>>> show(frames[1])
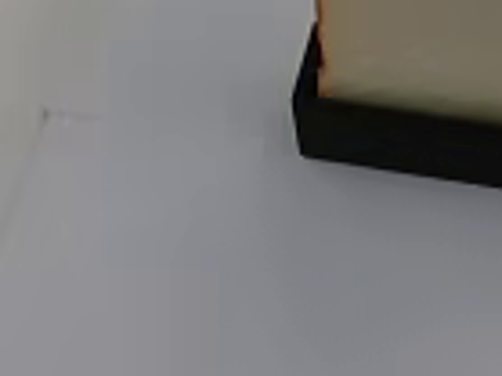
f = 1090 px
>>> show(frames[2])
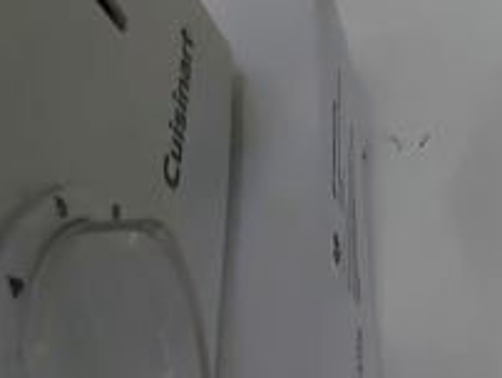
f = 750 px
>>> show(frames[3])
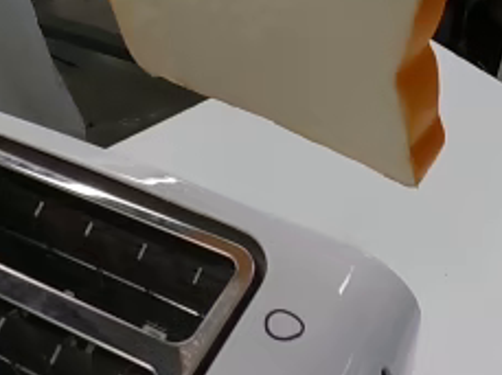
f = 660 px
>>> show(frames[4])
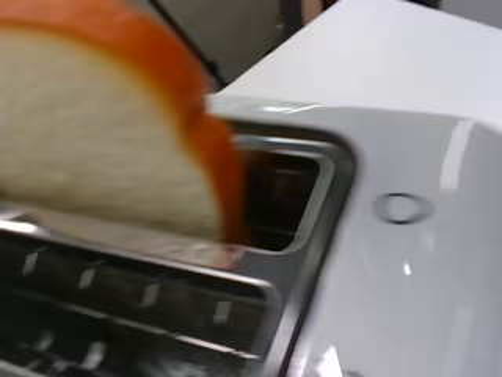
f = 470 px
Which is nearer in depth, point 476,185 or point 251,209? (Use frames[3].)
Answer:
point 251,209
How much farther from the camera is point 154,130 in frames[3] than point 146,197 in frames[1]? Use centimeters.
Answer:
28.6
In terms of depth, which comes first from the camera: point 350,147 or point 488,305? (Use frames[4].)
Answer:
point 488,305
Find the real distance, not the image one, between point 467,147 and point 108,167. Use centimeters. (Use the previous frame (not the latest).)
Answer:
40.6
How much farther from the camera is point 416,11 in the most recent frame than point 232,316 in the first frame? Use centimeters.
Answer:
26.0
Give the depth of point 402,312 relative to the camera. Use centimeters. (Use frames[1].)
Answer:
31.5
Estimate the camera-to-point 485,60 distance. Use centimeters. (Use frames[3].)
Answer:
178.0
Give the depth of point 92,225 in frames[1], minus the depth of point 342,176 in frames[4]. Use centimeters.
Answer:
19.5
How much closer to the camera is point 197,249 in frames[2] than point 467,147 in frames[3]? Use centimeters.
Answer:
41.4
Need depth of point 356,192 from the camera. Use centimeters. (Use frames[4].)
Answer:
14.1
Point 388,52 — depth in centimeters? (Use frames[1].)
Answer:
29.8
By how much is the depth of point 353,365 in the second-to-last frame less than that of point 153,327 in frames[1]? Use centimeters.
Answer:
11.1
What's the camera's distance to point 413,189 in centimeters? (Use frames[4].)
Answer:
13.8
